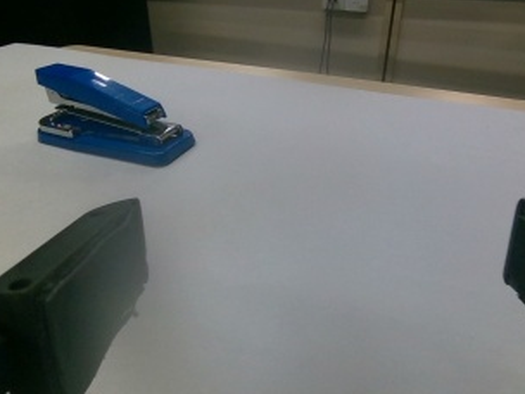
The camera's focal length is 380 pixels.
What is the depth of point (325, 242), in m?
0.213
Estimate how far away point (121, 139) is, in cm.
29.4
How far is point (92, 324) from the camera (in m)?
0.067
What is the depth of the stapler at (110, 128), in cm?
29.4
